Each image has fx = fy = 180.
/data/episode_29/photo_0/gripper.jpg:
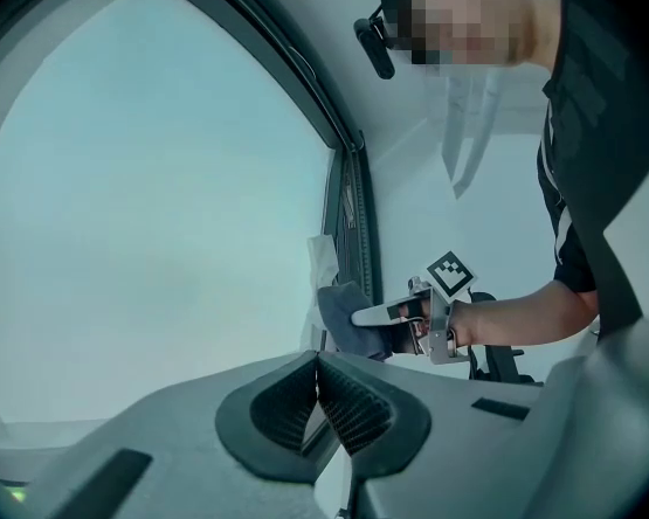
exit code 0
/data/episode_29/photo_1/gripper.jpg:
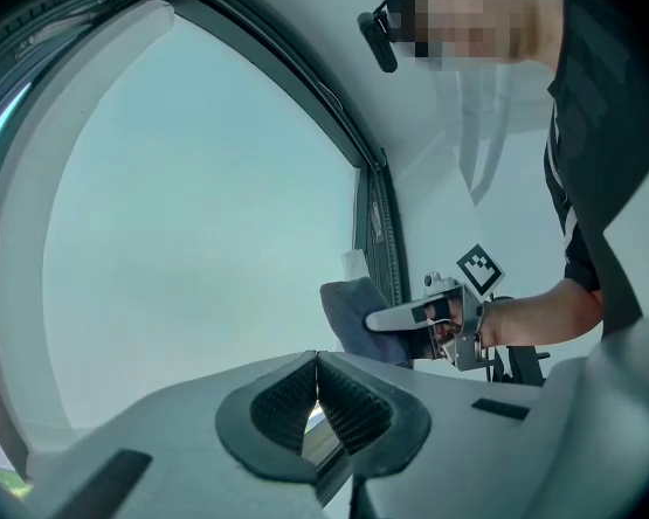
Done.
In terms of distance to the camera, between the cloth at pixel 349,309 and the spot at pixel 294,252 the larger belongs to the spot at pixel 294,252.
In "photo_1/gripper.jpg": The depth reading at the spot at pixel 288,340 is 36.9 cm.
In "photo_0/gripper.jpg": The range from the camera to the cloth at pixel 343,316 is 27.6 cm.
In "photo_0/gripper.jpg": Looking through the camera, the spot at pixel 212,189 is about 25.3 cm away.
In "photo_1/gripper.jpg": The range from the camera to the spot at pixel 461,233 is 49.5 cm.
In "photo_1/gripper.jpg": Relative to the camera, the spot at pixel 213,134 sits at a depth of 23.2 cm.
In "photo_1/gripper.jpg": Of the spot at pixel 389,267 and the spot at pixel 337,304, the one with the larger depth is the spot at pixel 389,267.
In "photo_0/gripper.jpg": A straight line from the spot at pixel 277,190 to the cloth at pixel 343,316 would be 31.4 cm long.
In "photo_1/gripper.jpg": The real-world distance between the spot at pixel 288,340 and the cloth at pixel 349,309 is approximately 21.5 cm.
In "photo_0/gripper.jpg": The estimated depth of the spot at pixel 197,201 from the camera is 23.2 cm.
